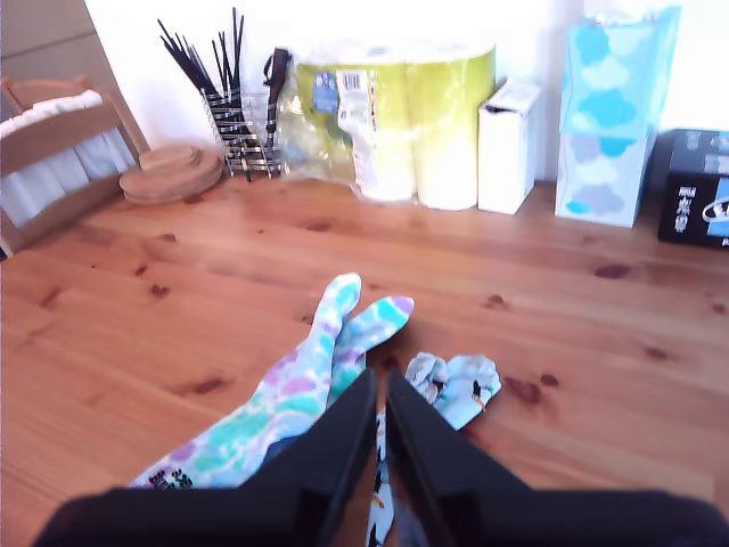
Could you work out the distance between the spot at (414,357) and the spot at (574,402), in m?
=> It's about 0.154 metres.
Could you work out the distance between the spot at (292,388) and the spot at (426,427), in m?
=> It's about 0.378 metres.
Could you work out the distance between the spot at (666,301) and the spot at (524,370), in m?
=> It's about 0.183 metres.
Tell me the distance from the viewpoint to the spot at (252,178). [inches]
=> 38.1 inches or so.
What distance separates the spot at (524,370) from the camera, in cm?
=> I'd say 48.6 centimetres.
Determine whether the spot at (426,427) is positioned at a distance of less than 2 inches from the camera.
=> no
